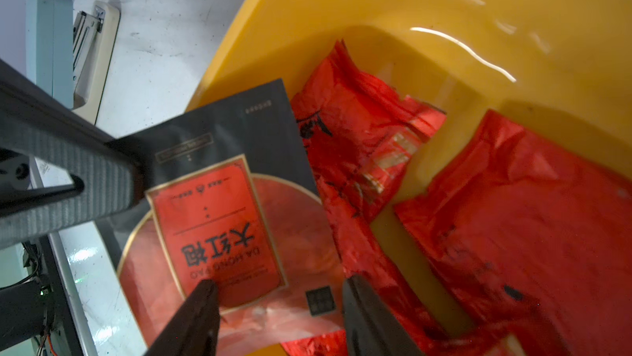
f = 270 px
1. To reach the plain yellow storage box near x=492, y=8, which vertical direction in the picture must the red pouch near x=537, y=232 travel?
up
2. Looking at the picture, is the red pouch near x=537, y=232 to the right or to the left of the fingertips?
right
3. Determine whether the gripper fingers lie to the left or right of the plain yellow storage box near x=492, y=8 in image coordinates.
left
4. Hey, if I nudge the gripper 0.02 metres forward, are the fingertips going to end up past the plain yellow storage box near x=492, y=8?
no
